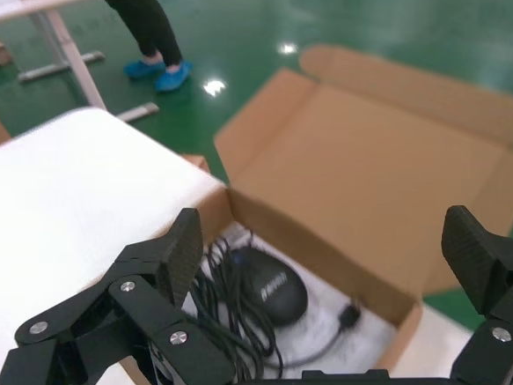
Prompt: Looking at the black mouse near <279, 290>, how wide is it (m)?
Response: About 0.039 m.

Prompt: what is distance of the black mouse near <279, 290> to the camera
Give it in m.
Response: About 0.322 m.

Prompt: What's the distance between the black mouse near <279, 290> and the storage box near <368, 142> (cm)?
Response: About 16.5 cm.

